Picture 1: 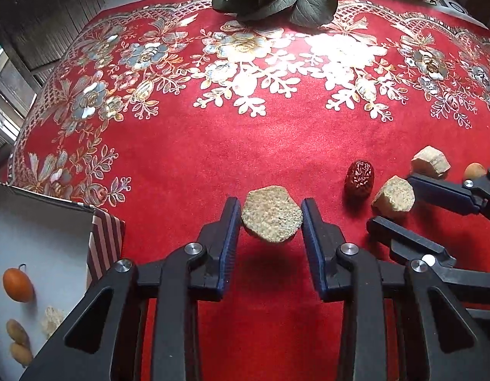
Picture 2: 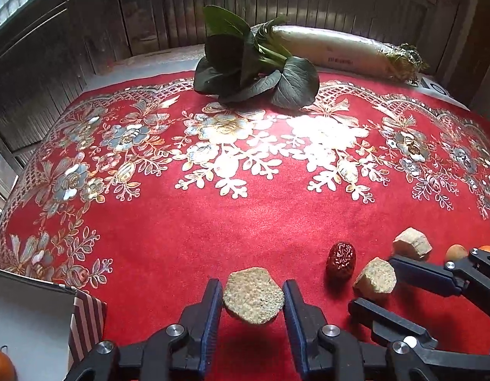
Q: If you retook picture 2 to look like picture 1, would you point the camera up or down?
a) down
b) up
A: a
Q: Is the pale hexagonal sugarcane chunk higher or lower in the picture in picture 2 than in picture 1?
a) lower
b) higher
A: a
